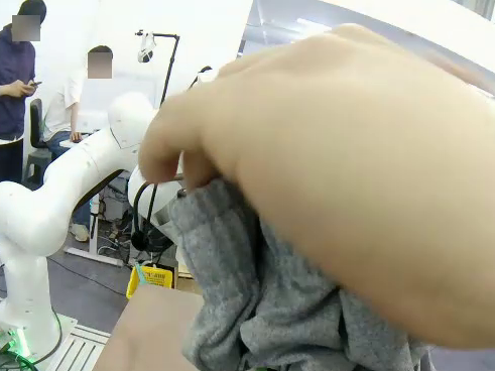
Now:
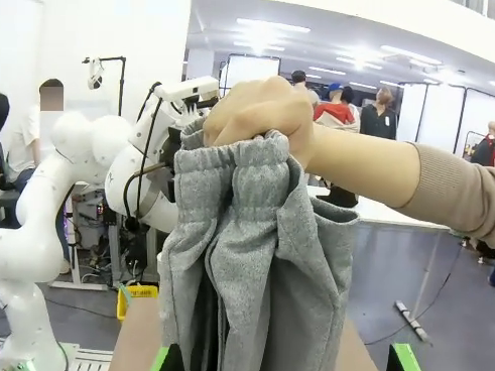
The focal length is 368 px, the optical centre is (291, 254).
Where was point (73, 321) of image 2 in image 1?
[82, 290]
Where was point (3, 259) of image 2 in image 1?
[9, 219]
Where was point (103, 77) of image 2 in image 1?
[154, 52]
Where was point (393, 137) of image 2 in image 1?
hidden
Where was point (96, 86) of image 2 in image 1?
[145, 60]
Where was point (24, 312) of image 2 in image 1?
[20, 277]
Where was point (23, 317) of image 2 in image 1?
[18, 282]
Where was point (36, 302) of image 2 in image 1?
[37, 270]
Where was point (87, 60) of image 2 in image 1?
[140, 33]
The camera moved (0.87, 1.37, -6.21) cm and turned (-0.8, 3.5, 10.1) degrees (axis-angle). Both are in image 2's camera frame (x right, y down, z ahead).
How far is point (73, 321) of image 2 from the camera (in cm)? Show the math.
Match in image 1: (82, 290)
Lens distortion: too large to triangulate
Depth by eye ≈ 199.8 cm
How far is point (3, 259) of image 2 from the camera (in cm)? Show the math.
Match in image 1: (9, 219)
Lens distortion: too large to triangulate
Depth by eye ≈ 57.8 cm
